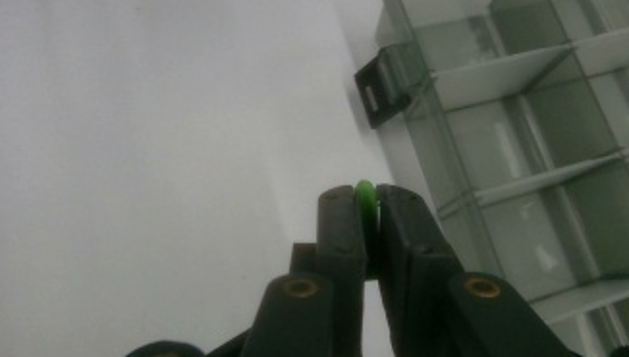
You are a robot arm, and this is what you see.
Please tell me the depth of point (114, 205) as seen from the camera.
18.1 cm.
Which of the two, point (471, 14) or point (161, 332), is further from the camera?
Point (471, 14).
Can you tell if point (608, 217) is more than 30 cm away from the camera?
No.
Depth check: is point (157, 280) in front of point (271, 76) from the camera's point of view?
Yes.
Depth to point (151, 271), please.
17.4 cm.
Q: distance between point (608, 217) and point (114, 205)?
20.7 cm.
how far away is point (271, 76) from point (157, 280)
10.5 cm.
